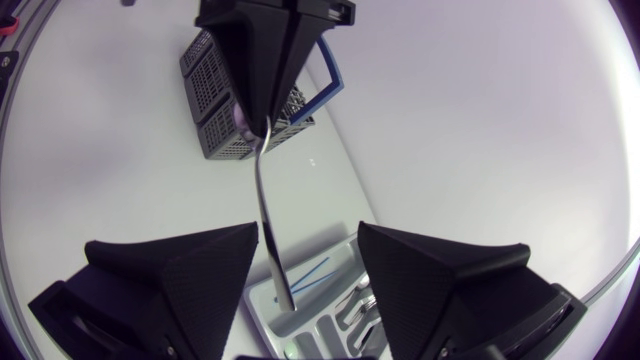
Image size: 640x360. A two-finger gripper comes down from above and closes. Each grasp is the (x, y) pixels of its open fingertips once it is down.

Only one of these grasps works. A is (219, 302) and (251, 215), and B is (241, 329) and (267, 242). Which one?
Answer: B

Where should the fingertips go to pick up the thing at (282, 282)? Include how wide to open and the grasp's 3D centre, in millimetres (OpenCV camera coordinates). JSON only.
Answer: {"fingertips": [[234, 290], [268, 278]], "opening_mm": 29, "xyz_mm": [-36, 71, 124]}

